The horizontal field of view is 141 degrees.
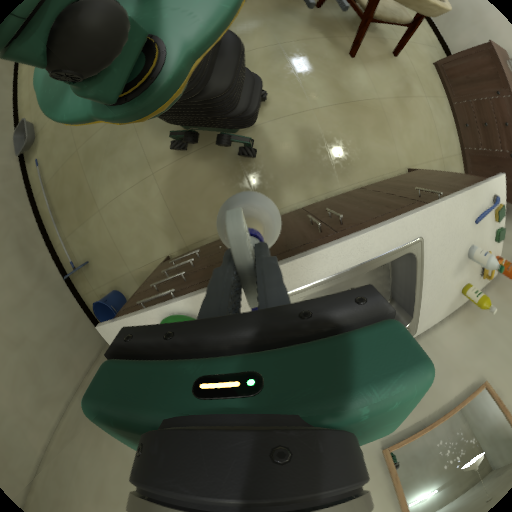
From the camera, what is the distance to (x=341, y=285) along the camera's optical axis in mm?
804

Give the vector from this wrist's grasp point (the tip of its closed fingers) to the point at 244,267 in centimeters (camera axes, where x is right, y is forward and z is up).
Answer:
(-0.1, -3.8, -0.7)

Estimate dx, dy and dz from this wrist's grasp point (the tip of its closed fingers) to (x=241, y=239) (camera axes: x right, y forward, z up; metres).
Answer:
(-0.003, -0.041, 0.013)

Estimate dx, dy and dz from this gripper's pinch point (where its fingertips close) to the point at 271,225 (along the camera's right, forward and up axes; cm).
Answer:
(2.7, 8.3, 4.1)

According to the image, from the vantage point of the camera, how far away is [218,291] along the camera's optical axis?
0.115 metres

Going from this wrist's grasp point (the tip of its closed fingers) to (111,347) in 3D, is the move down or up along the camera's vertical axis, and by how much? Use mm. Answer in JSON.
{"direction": "down", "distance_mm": 36}

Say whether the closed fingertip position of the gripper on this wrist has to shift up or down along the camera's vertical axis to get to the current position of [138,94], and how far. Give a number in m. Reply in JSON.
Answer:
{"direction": "up", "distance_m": 0.225}

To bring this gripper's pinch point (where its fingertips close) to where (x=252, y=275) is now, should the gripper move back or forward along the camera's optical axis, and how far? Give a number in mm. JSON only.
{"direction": "back", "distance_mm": 36}

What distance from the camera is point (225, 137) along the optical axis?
0.981 metres

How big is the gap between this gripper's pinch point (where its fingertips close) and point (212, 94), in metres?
0.542

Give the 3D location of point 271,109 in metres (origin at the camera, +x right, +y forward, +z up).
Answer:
(0.104, 1.152, 0.980)

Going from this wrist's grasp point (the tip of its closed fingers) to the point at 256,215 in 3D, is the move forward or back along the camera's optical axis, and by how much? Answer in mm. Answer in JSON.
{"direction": "forward", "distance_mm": 72}

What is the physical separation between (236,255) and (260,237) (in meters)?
0.061

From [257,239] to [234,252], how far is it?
0.181ft

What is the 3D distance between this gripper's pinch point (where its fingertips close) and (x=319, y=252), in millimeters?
420

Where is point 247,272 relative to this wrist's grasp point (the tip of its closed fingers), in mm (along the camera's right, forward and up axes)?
(1, -37, -10)

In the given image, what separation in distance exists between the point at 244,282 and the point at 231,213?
2.09 inches

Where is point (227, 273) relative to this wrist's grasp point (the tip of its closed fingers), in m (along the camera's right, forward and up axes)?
(-0.012, -0.050, -0.010)

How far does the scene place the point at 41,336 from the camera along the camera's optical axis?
1027 millimetres

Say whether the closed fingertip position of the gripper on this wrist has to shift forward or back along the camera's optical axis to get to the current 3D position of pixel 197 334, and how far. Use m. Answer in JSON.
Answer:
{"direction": "back", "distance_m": 0.117}
